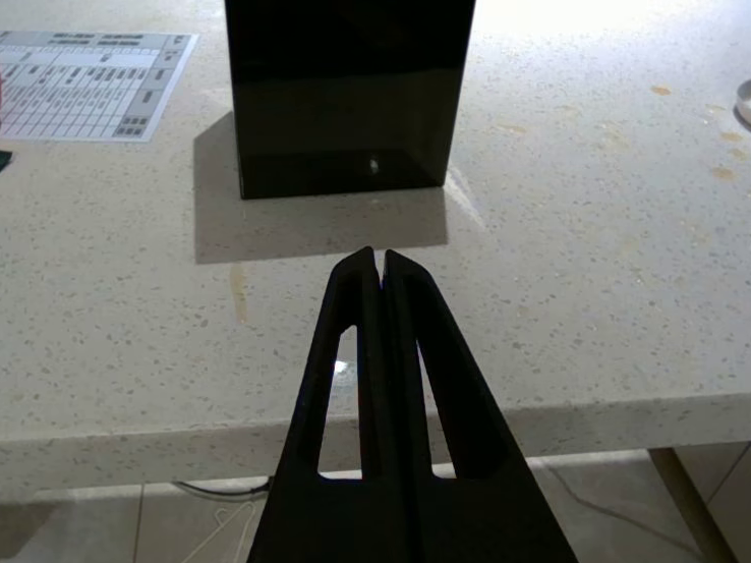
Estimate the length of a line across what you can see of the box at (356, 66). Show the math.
True size ≈ 13.6 cm
Endpoints: (230, 66), (464, 66)
Size in pixels = 464 − 230 = 234 px
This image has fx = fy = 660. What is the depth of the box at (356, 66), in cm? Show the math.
Distance from the camera = focal length × true size / size in pixels = 660 × 13.6 / 234 = 38.4 cm
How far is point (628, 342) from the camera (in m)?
0.338
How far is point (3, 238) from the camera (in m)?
0.390
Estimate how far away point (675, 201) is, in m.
0.432
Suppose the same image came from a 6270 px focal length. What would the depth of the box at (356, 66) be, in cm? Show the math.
Distance from the camera = focal length × true size / size in pixels = 6270 × 13.6 / 234 = 364.4 cm
